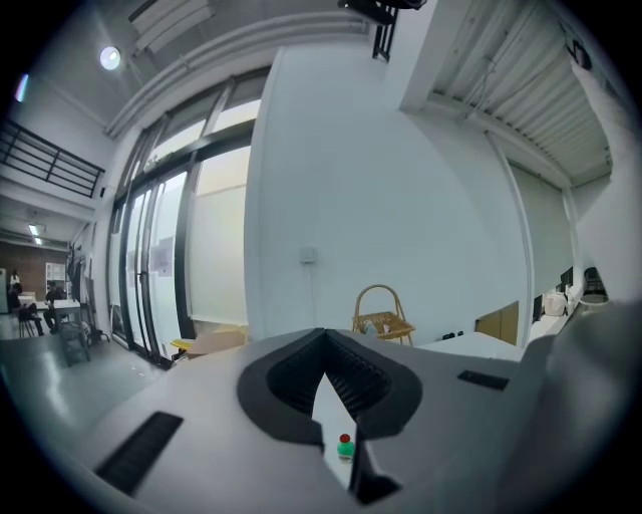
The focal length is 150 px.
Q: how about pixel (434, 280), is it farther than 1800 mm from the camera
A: No
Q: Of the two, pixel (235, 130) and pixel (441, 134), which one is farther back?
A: Pixel (235, 130)
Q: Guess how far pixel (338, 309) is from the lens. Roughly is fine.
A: 777 mm
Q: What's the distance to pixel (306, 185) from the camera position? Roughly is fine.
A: 852 mm
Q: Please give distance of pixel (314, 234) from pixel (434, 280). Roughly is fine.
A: 747 mm
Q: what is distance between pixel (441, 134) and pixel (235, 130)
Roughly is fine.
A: 1967 mm
